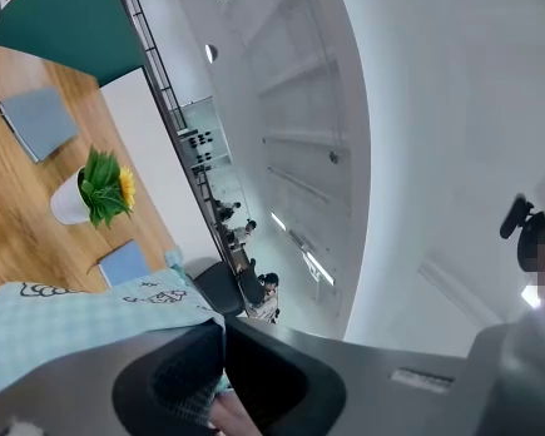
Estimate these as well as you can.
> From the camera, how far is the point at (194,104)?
~4.88 m
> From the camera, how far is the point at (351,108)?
~1.25 m
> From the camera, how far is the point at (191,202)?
~0.86 m
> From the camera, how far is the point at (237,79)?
~4.47 m
